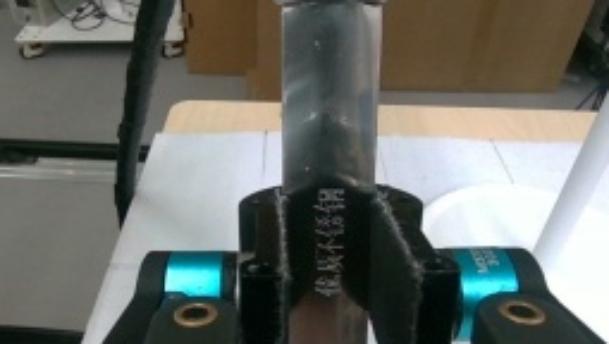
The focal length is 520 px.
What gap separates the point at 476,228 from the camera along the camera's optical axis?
1.553 feet

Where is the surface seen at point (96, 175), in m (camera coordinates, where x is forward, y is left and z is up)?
(1.571, 0.645, -0.011)

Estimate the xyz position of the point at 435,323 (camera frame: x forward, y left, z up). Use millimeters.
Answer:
(78, -20, -23)

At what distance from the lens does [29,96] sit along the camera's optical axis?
6.486 ft

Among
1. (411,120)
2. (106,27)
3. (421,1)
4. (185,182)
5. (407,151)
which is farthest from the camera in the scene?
(106,27)

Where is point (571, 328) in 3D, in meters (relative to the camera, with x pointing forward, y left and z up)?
(0.067, -0.034, -0.020)

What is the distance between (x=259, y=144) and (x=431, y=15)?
63.44 inches

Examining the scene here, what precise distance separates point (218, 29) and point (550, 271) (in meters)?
1.821

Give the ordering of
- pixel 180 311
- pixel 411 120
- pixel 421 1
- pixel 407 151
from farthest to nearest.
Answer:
pixel 421 1 → pixel 411 120 → pixel 407 151 → pixel 180 311

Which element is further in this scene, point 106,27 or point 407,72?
point 106,27

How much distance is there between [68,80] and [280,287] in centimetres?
227.3

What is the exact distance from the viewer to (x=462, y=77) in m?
2.173

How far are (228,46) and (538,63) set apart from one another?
1.245 meters

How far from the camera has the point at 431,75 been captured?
2.153 meters

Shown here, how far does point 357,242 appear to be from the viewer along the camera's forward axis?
0.100 metres

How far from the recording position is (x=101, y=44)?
239.1cm

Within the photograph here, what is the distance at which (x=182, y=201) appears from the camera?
0.495m

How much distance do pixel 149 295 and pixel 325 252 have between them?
0.113 ft

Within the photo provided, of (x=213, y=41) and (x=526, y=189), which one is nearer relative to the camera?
(x=526, y=189)

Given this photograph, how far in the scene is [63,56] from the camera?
2.271m

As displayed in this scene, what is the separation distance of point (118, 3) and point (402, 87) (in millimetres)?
1458

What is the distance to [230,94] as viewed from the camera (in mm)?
2060

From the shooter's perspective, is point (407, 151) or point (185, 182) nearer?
point (185, 182)
